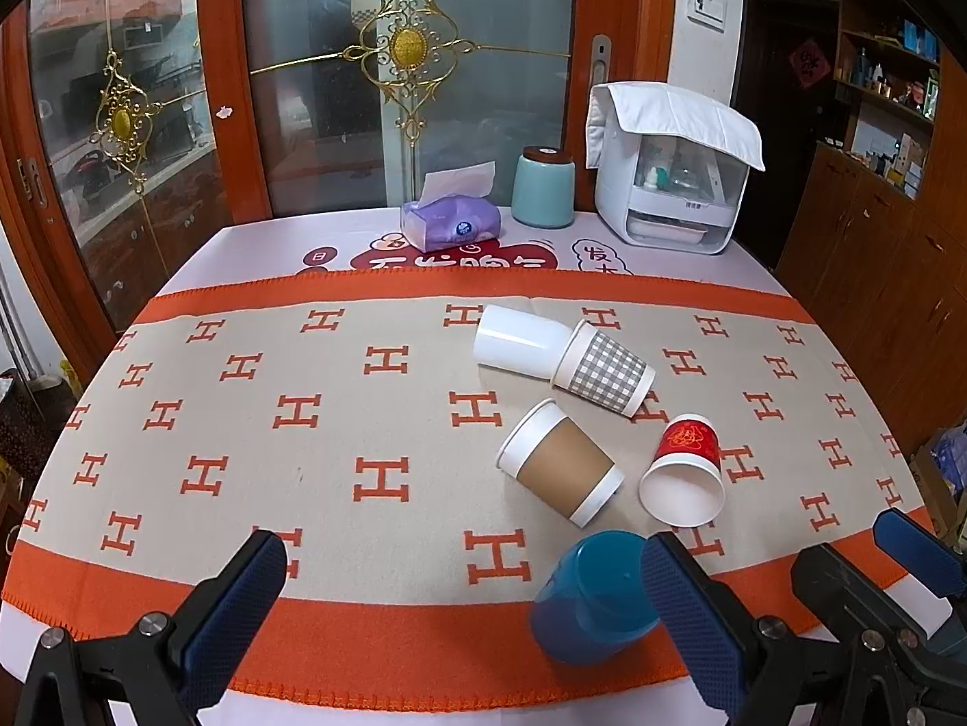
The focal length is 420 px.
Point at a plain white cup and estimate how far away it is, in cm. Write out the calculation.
Location: (519, 342)
Endpoints: (476, 331), (563, 354)
Apparent size = sqrt((563 - 476)^2 + (354 - 331)^2) = 90 px
Physical size: about 8.5 cm
Depth = focal length * physical size / apparent size = 420 * 8.5 / 90 = 39.7 cm
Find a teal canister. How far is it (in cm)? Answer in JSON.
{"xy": [542, 203], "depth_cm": 64.2}
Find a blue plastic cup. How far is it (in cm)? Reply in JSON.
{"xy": [591, 608], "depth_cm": 18.4}
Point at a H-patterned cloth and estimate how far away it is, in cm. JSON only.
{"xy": [329, 410], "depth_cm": 39.2}
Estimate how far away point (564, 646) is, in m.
0.226
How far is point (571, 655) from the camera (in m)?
0.228
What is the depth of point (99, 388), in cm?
41.3
